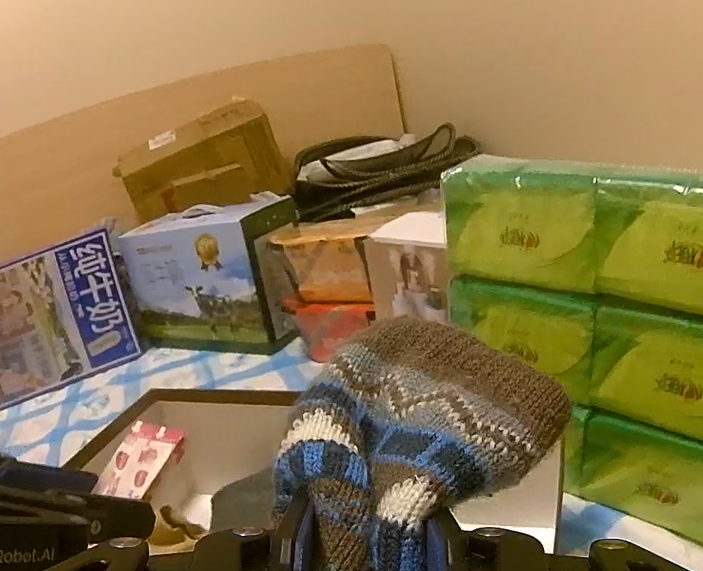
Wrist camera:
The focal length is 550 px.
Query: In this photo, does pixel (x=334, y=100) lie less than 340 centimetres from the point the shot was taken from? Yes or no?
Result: Yes.
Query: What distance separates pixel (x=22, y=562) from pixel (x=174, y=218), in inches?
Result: About 32.3 inches.
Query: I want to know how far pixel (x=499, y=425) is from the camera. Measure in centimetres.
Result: About 13.2 centimetres.
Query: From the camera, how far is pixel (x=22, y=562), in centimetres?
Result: About 11.3 centimetres.
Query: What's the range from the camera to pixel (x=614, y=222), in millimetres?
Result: About 336 millimetres.
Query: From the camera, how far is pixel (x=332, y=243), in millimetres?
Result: About 658 millimetres.
